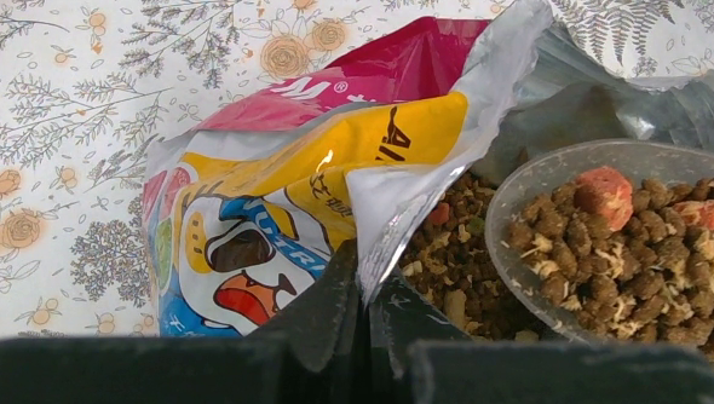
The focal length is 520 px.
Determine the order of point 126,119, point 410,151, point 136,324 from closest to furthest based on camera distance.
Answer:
point 410,151, point 136,324, point 126,119

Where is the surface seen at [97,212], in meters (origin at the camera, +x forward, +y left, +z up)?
(0.400, 0.197, -0.008)

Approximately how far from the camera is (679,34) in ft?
1.452

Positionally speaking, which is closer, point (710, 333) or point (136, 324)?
point (710, 333)

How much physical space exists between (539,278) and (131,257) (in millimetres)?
340

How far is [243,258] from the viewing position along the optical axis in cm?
15.5

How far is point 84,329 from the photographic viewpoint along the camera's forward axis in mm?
385

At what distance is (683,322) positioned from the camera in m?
0.130

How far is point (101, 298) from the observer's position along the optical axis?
389 mm

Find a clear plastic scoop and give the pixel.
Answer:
(692,266)

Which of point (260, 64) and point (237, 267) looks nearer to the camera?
point (237, 267)

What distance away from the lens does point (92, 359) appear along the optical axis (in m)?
0.034

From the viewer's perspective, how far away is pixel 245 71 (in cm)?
42.4

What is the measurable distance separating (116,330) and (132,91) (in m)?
0.185

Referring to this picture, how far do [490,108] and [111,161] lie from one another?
356mm

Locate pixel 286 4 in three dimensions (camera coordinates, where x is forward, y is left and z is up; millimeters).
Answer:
(436, 60, 167)

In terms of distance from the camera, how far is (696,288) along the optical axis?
0.422 ft

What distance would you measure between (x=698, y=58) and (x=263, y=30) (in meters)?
0.378
